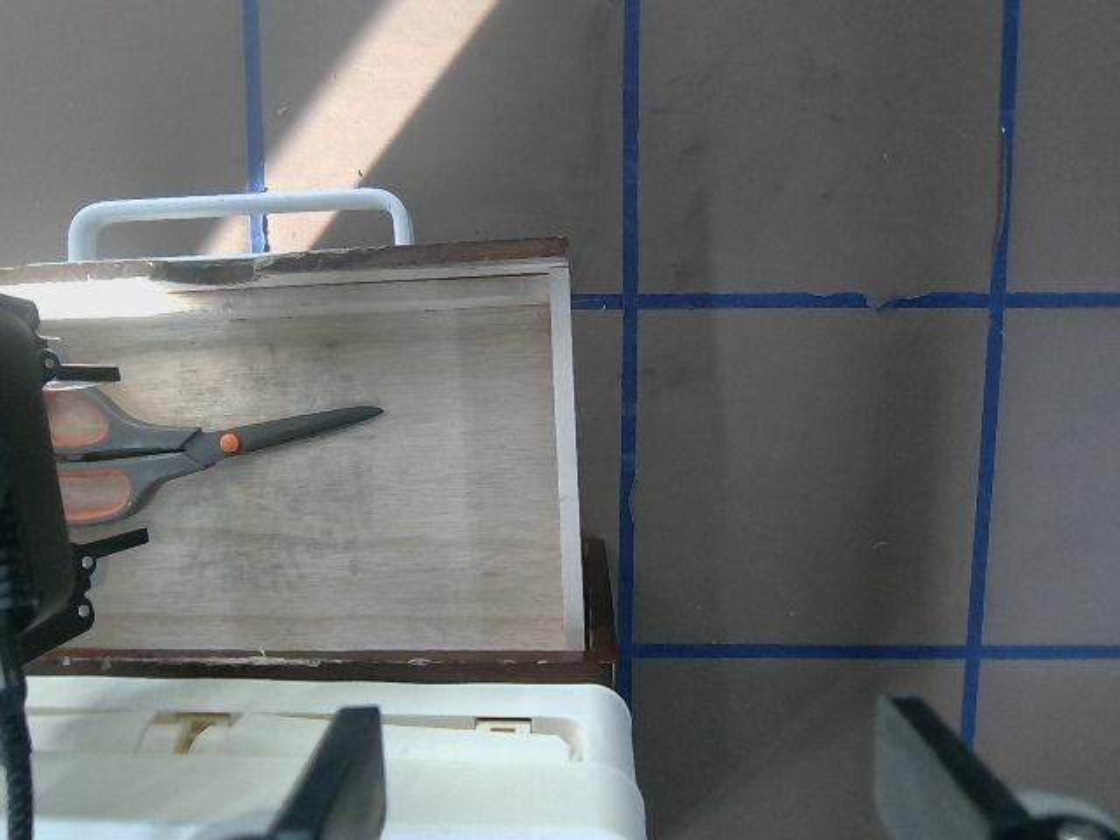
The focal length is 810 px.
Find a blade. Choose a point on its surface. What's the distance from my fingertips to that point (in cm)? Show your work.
Where the fingertips would meet: at (624, 715), depth ≈ 16.0 cm
Blade: at (207, 447), depth ≈ 42.2 cm
Forward = object depth - fingertip depth = 42.2 - 16.0 = 26.2 cm
Right of the fingertips ≈ -19.6 cm
Down from the fingertips ≈ -4.5 cm
Straight-line distance = √(forward² + right² + down²) = √(26.2² + (-19.6)² + (-4.5)²) = 33.0 cm
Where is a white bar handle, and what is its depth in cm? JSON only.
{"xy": [102, 214], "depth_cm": 38.9}
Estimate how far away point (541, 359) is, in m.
0.421
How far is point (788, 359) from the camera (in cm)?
53.1
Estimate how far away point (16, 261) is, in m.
0.538
